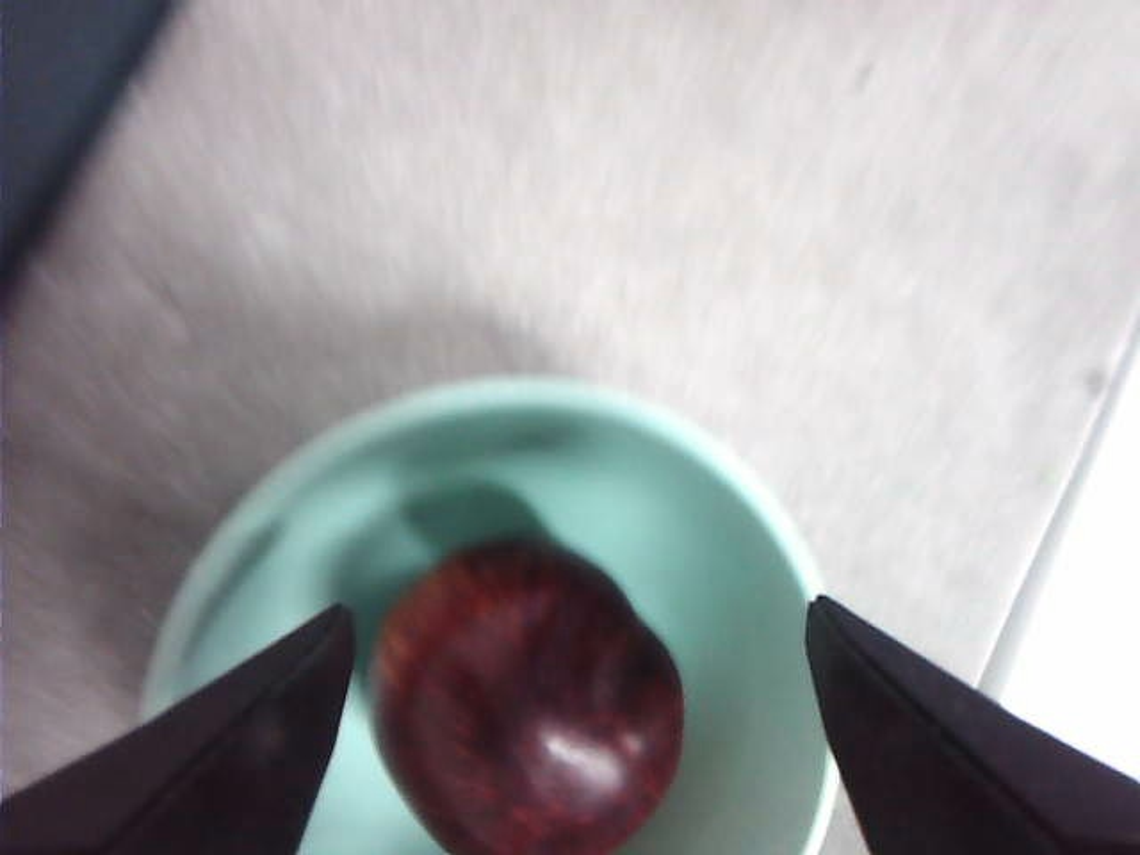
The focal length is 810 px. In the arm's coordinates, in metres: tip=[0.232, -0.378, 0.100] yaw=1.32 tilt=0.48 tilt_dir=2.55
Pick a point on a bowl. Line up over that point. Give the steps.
Bowl: pixel (440, 471)
Spot straight below the gripper: (560, 599)
Error right in the image ≈ -0.023 m
Error up in the image ≈ 0.026 m
Image right, in the arm's axes = (cos(yaw), sin(yaw)) = (cos(1.32), sin(1.32)) = (0.248, 0.969)
Image up, in the arm's axes = (-sin(yaw), cos(yaw)) = (-0.969, 0.248)
Move = error right · image right + error up · image up = -0.023 · (0.248, 0.969) + 0.026 · (-0.969, 0.248) = (-0.031, -0.016) m
New position = tip + move = (0.232, -0.378) + (-0.031, -0.016) = (0.201, -0.394) m
Length of the move = √((-0.031)² + (-0.016)²) = 0.035 m
Lined up already (within 0.02 m)? 0.035 ≥ 0.02, so no
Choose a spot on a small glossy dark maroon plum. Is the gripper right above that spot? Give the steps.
Small glossy dark maroon plum: pixel (531, 704)
Spot straight below the gripper: (560, 599)
Error right in the image ≈ -0.006 m
Error up in the image ≈ -0.018 m
Image right, in the arm's axes = (cos(yaw), sin(yaw)) = (cos(1.32), sin(1.32)) = (0.248, 0.969)
Image up, in the arm's axes = (-sin(yaw), cos(yaw)) = (-0.969, 0.248)
Move = error right · image right + error up · image up = -0.006 · (0.248, 0.969) + (-0.018) · (-0.969, 0.248) = (0.016, -0.010) m
New position = tip + move = (0.232, -0.378) + (0.016, -0.010) = (0.248, -0.388) m
Length of the move = √(0.016² + (-0.010)²) = 0.019 m
Lined up (within 0.02 m)? 0.019 < 0.02, so yes
